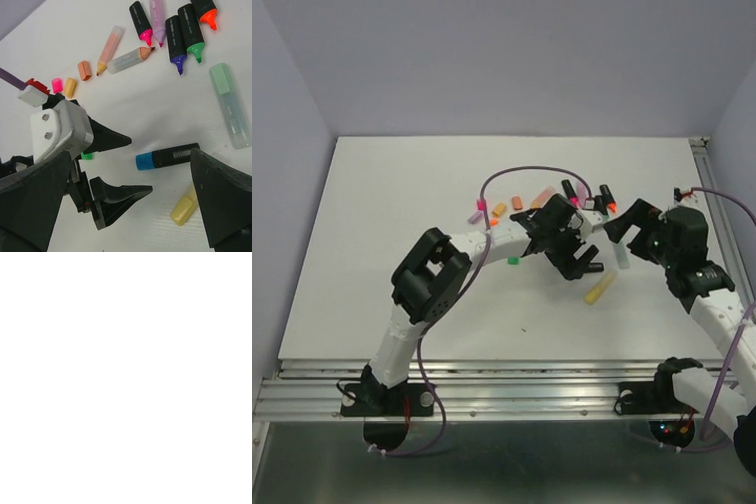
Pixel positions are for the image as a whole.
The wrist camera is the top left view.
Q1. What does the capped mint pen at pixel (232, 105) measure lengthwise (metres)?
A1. 0.115

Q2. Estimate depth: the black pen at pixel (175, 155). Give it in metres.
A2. 0.305

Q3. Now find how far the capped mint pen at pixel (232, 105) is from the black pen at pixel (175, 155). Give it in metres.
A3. 0.103

